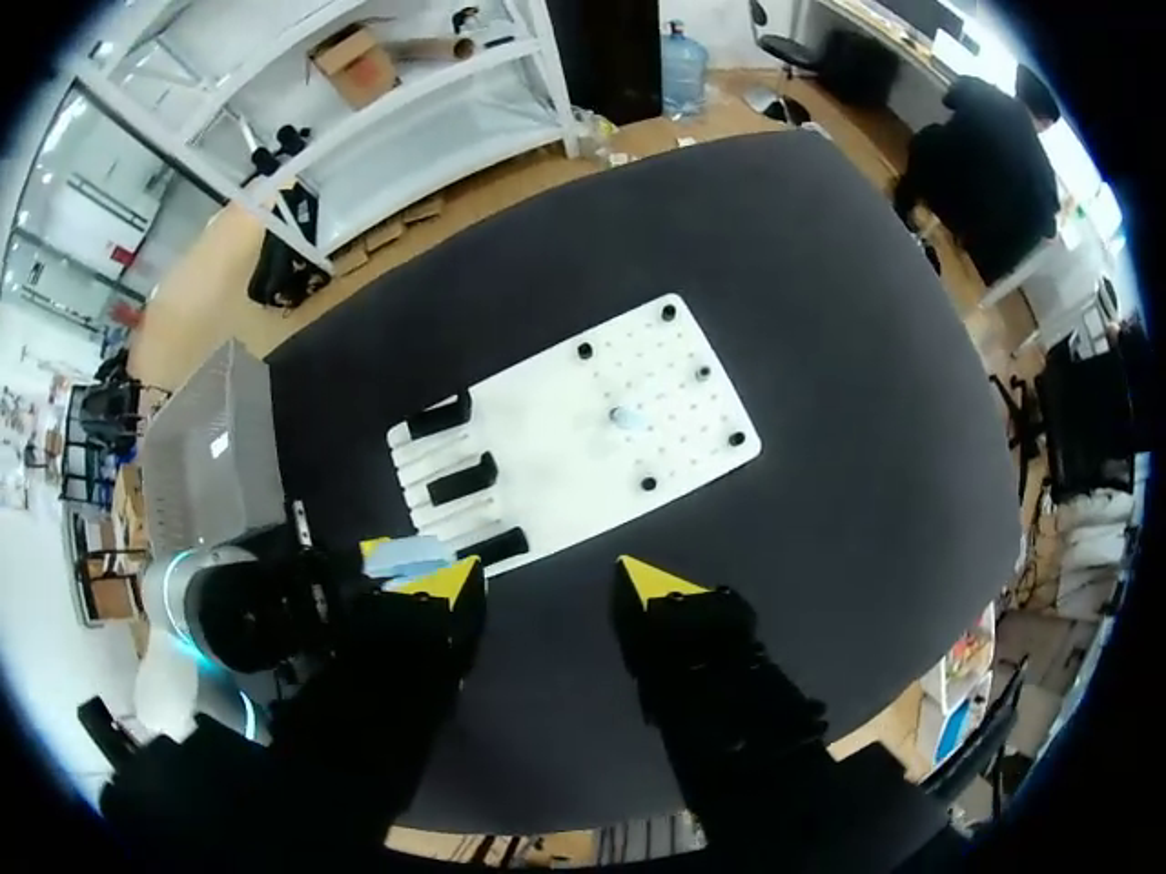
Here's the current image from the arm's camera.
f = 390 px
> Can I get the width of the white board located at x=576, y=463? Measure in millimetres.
~157 mm
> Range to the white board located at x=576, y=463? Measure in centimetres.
~30.7 cm
